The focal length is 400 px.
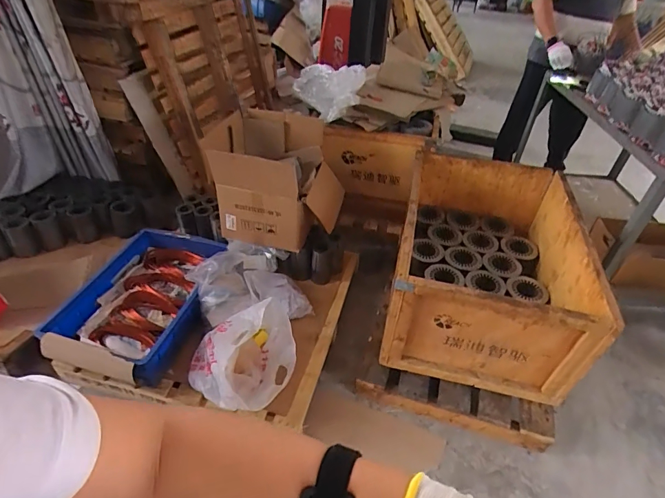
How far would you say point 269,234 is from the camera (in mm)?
1741

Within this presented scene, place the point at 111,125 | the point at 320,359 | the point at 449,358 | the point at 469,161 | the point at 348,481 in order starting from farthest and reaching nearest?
the point at 111,125 > the point at 469,161 > the point at 320,359 > the point at 449,358 > the point at 348,481

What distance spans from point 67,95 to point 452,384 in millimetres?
2070

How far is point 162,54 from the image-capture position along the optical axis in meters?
1.91

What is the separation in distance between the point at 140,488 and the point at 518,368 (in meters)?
1.30

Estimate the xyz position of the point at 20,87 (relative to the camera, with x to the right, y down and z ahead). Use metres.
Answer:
(-1.499, -0.778, 1.941)

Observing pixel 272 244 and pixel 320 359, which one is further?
pixel 272 244

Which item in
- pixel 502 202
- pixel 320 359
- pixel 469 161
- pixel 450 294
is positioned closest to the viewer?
pixel 450 294

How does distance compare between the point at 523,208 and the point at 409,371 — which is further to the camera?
the point at 523,208

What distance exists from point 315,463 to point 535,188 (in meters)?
1.91

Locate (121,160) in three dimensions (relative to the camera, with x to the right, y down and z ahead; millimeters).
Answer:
(-1190, -499, 2281)

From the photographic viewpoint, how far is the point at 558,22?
226.6 cm

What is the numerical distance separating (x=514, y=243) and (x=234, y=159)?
127.7 centimetres

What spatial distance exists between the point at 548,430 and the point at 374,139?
1.43m

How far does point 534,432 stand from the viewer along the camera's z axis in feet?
4.59

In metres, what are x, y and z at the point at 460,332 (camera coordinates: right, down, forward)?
(0.405, 0.265, 1.281)

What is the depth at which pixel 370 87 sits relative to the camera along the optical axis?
7.046ft

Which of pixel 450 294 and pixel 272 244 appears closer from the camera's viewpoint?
pixel 450 294

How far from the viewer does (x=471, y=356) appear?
1.34m

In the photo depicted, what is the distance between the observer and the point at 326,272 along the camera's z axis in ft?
6.04

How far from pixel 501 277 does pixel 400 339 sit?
576mm

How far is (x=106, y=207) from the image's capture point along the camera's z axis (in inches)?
79.55

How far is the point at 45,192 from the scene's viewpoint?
6.775 ft
